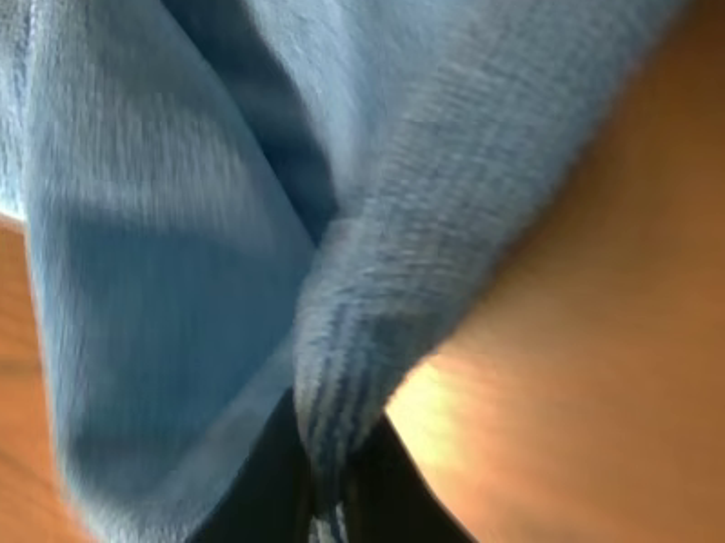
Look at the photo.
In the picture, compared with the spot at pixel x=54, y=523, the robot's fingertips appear higher.
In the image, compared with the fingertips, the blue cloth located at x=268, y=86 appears higher.
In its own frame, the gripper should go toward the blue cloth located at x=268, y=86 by 0.014 m left and 0.035 m up.
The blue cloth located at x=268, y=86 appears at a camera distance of 0.166 m.
